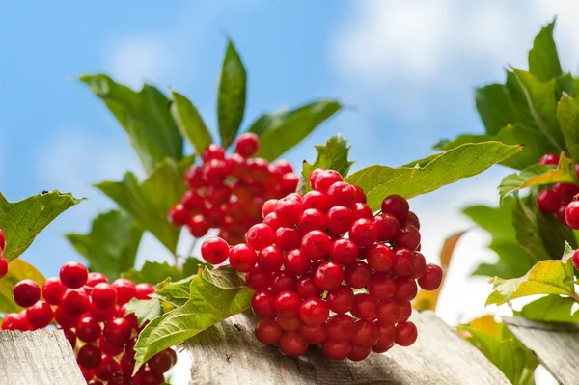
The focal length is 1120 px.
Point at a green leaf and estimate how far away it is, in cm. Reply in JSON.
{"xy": [429, 173], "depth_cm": 37.3}
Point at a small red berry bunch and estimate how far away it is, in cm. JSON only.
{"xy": [332, 269], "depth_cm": 36.2}
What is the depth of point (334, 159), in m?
0.402
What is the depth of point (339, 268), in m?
0.364
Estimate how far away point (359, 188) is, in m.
0.380
